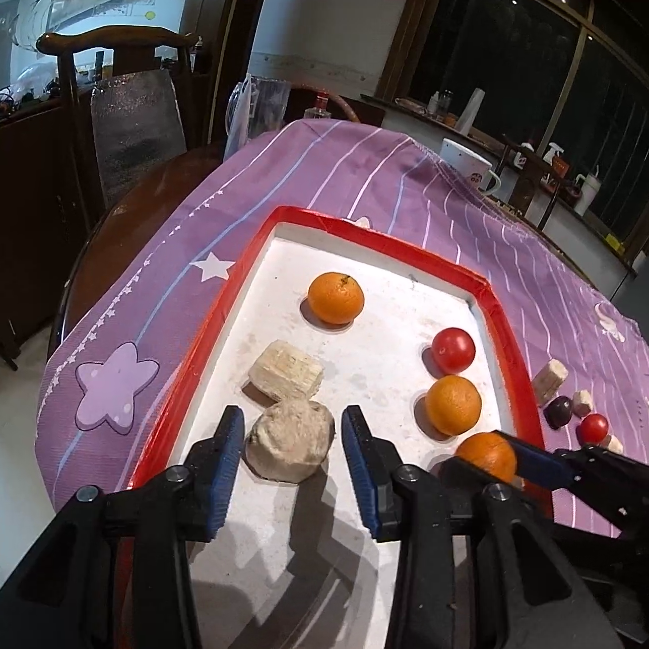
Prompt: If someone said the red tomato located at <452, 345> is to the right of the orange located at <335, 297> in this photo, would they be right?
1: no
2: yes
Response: 2

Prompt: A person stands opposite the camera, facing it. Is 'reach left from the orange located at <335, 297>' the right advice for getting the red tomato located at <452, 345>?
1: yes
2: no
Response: 1

